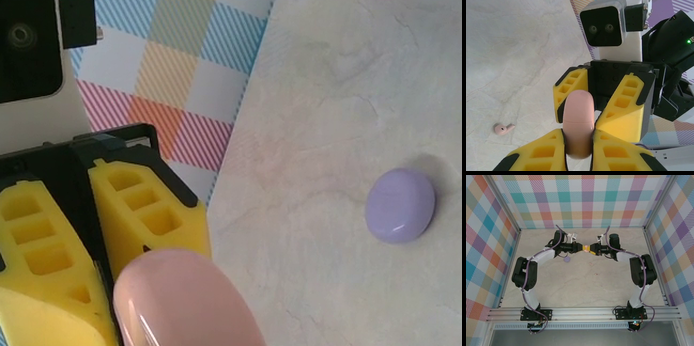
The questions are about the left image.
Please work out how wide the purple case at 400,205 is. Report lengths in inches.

Around 1.8 inches

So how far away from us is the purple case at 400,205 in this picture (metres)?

Around 0.256 metres

